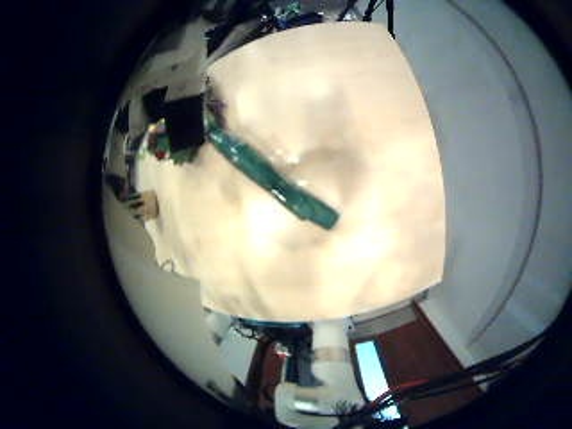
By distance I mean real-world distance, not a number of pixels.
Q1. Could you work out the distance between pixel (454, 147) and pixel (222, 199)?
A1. 83.9 centimetres

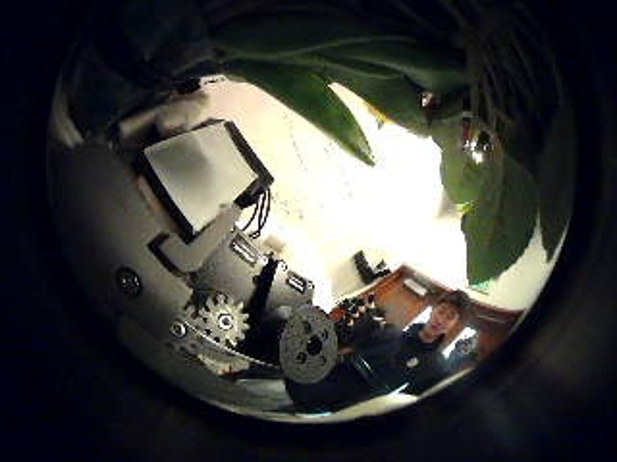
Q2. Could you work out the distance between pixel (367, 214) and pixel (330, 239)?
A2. 37.6 centimetres

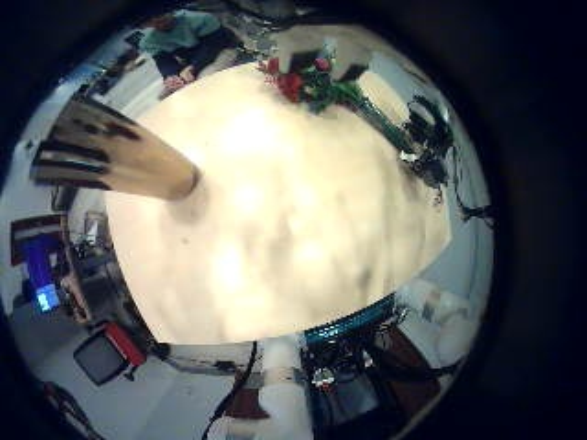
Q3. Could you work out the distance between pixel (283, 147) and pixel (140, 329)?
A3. 183.3 centimetres

